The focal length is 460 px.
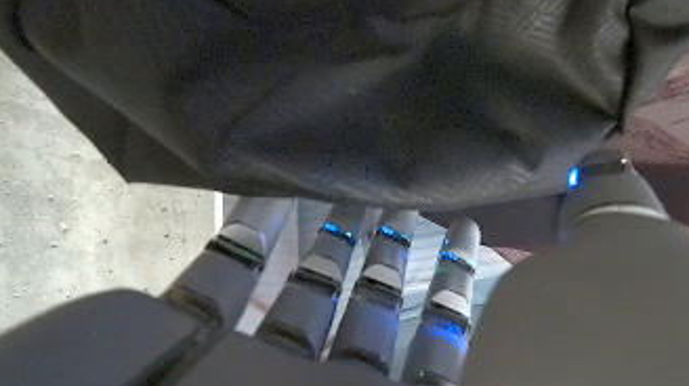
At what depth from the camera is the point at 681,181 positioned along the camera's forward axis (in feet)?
0.925

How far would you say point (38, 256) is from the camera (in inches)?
15.14

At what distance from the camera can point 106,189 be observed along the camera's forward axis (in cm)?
45.3

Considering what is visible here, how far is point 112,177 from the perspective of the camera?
0.461 m

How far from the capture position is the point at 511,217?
34.0cm

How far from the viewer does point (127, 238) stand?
46.5 centimetres

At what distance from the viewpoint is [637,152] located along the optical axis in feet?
0.978

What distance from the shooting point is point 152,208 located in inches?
19.77

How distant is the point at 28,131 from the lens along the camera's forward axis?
1.300 feet
